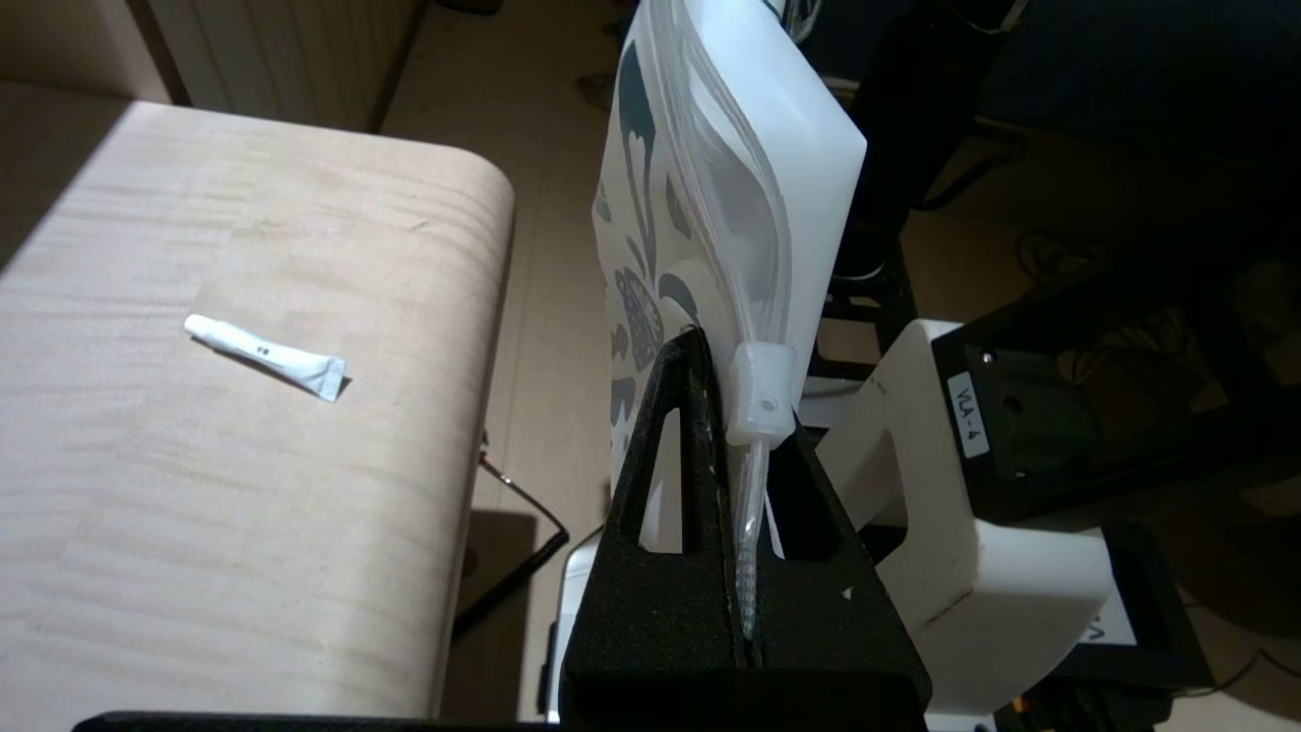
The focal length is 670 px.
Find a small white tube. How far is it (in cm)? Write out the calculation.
Location: (264, 356)
Edges: (186, 330), (345, 383)
Size in pixels = √((345 − 186)² + (383 − 330)²) = 168 px
Actual size ≈ 7.3 cm
Depth = focal length × actual size ÷ size in pixels = 670 × 7.3 ÷ 168 = 29.1 cm
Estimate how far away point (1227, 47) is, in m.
1.183
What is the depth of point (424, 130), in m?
1.477
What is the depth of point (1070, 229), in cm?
173.9
